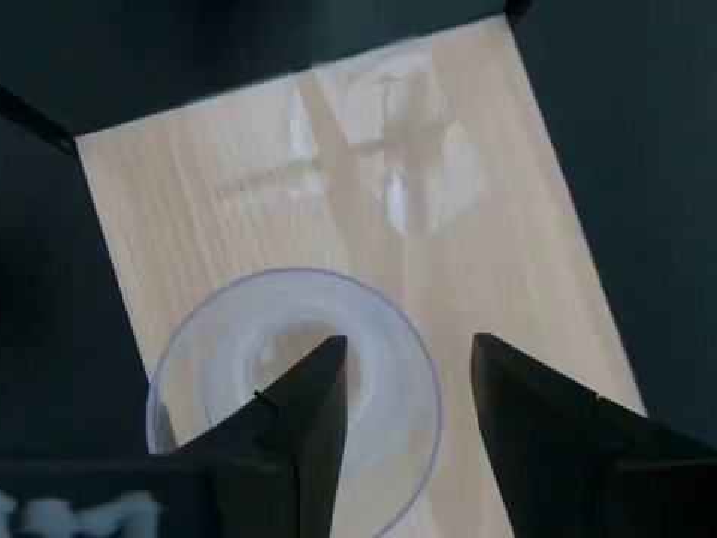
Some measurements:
real distance point (341, 504) to point (32, 407) (inches) = 6.3
camera distance difference point (32, 407) vs point (341, 504) (inches) = 1.3
Distance (point (156, 157), point (85, 253)) (inches) = 2.9
point (226, 351) ↔ point (402, 109) distance (inches) = 5.2
greater camera distance (point (226, 351), point (85, 253)) = point (85, 253)
